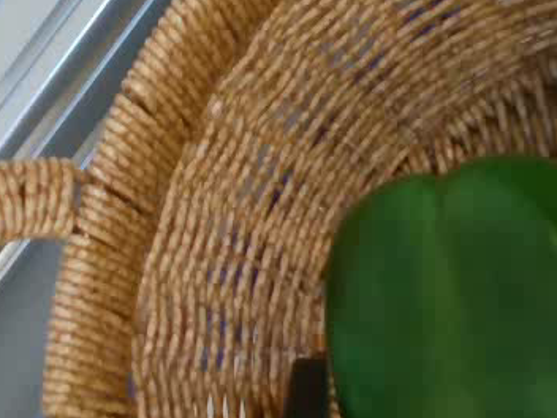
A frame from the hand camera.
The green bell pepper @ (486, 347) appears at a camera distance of 182 mm.
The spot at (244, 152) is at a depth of 246 mm.
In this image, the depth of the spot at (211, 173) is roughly 241 mm.
